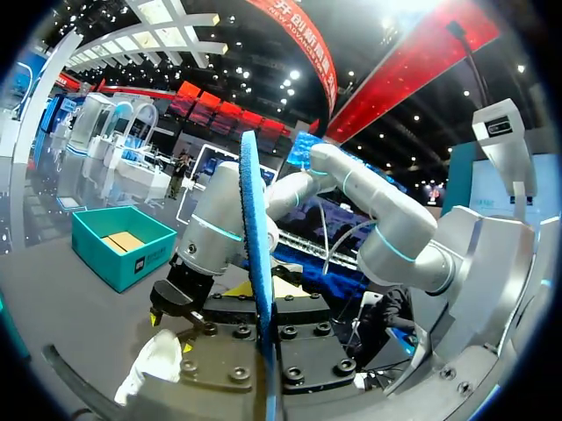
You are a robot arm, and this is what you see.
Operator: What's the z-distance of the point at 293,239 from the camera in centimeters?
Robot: Looks like 249cm.
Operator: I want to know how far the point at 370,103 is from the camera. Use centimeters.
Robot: I'd estimate 348cm.
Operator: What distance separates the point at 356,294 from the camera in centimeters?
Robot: It's about 235cm away.
